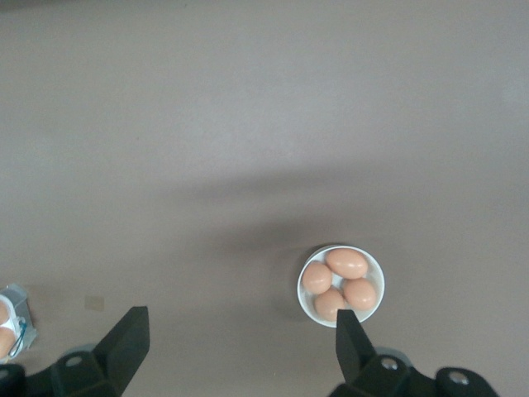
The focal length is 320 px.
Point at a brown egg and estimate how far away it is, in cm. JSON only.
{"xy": [329, 302], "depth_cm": 44.1}
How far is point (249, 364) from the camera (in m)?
0.51
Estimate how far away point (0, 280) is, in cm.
48.3
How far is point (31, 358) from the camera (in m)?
0.50
